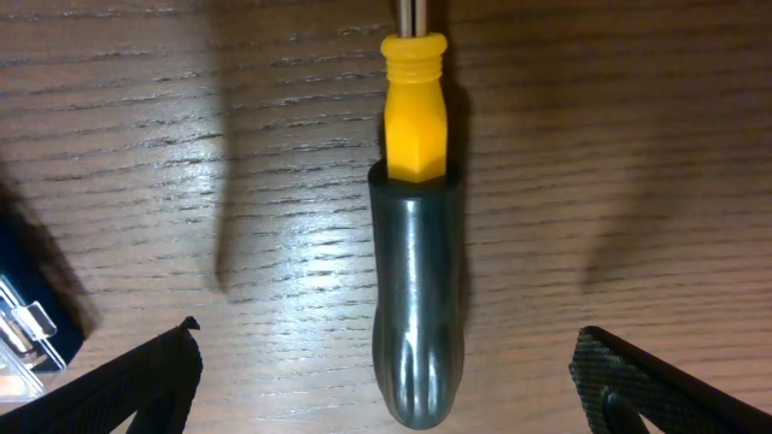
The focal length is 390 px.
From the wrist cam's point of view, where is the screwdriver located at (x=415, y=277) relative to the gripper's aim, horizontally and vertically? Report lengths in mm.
Right by 7mm, then up by 26mm
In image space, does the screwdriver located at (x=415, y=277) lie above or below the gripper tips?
Above
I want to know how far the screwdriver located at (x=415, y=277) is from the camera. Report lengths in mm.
Approx. 80mm
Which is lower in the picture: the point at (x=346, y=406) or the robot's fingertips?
The point at (x=346, y=406)
